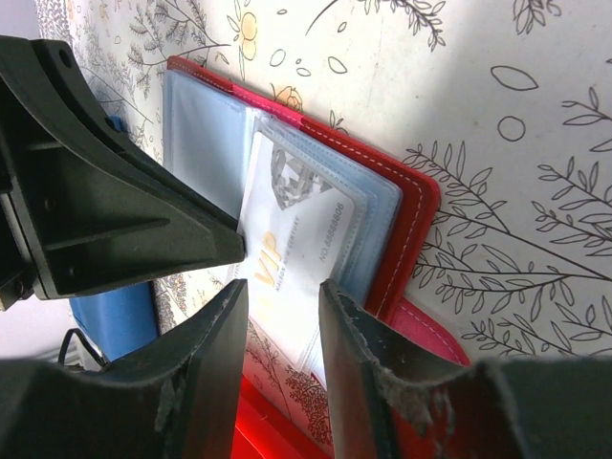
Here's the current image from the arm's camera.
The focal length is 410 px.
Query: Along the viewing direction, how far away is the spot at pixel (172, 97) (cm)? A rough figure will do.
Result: around 21 cm
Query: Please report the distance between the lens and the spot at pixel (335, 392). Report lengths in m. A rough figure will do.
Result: around 0.10 m
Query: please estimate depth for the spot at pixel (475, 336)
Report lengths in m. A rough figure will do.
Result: around 0.12 m
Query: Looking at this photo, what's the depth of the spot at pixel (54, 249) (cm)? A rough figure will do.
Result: around 16 cm
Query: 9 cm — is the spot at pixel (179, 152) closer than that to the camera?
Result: no
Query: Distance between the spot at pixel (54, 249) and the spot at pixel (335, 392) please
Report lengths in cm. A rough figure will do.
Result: around 13 cm
